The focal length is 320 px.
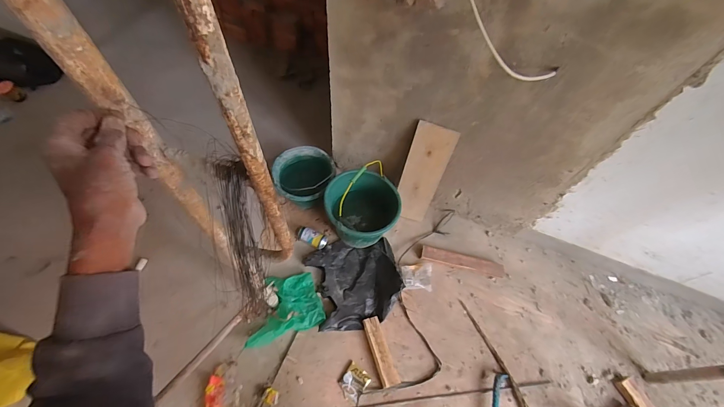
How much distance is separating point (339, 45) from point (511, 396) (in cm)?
130.6

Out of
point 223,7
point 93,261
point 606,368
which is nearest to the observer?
point 93,261

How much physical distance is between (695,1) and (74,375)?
105.7cm

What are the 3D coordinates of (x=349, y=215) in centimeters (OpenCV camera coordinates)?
(-5.0, 5.0, 131.2)

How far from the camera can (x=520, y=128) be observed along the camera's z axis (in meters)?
0.988

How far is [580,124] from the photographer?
0.897 m

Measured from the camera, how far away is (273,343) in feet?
3.820

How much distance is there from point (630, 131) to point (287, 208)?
119.6 centimetres

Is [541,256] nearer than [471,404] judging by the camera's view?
No

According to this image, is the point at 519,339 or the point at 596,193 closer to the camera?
the point at 596,193

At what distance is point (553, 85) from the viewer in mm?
842

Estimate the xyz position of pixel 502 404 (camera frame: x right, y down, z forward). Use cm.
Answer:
(48.2, 69.2, 111.3)

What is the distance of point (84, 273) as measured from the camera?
26.5cm

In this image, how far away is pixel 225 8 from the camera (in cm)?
171.3

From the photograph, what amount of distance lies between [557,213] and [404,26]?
0.875 meters

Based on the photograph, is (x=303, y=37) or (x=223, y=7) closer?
(x=223, y=7)

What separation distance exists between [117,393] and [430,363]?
1085mm

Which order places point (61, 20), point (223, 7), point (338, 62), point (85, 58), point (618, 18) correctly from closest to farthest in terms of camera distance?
point (61, 20) → point (85, 58) → point (618, 18) → point (338, 62) → point (223, 7)

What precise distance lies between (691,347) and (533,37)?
52.66 inches

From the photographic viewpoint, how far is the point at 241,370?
111.8 centimetres

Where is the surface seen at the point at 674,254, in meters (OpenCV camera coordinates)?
(1.138, 0.185, 1.178)

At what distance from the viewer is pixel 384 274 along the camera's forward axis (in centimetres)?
125.8

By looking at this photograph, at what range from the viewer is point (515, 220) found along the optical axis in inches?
53.82
